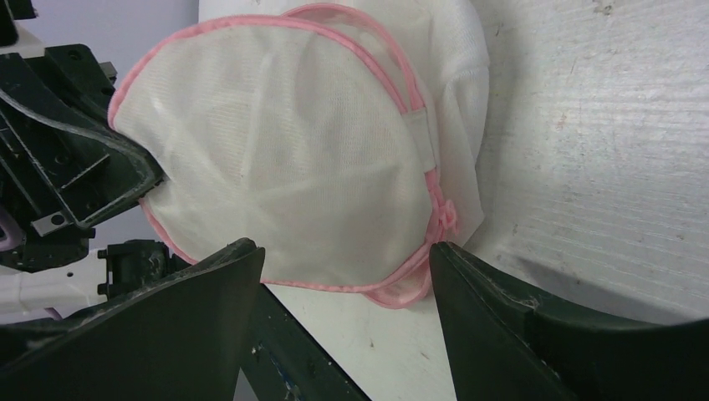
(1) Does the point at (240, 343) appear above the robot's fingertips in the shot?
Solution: No.
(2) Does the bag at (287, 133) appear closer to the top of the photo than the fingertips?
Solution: Yes.
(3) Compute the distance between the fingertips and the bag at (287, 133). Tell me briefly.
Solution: Something like 50 mm.
